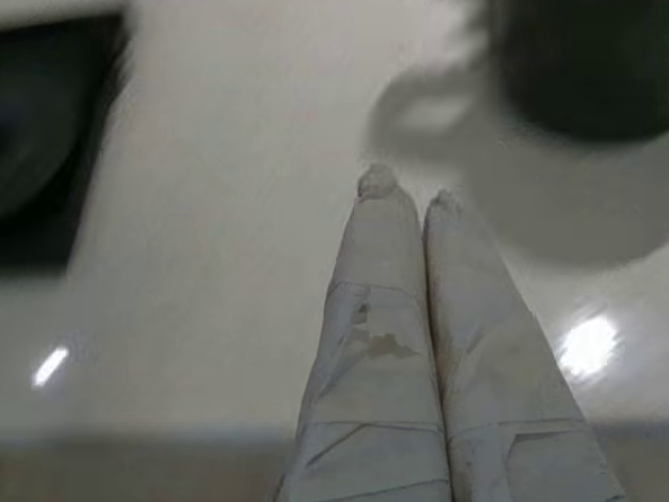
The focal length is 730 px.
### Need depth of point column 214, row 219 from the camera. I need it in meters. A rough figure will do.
0.48m

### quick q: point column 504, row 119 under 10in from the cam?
no

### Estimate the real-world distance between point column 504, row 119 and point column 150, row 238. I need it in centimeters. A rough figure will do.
24cm

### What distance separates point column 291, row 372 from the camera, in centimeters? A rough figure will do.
41cm

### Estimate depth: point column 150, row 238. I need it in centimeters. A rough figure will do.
48cm

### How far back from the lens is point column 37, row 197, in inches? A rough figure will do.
20in

